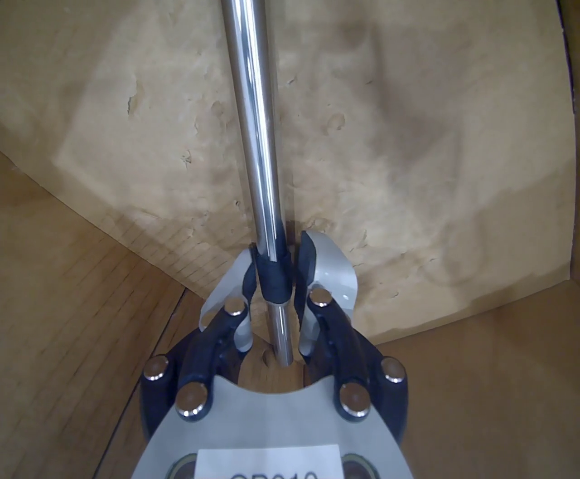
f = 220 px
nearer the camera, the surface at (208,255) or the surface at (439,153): the surface at (439,153)
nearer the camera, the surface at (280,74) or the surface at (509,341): the surface at (280,74)
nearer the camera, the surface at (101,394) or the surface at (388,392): the surface at (388,392)
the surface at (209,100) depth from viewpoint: 82 millimeters
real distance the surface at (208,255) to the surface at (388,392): 109 millimeters
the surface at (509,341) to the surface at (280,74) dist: 203 millimeters
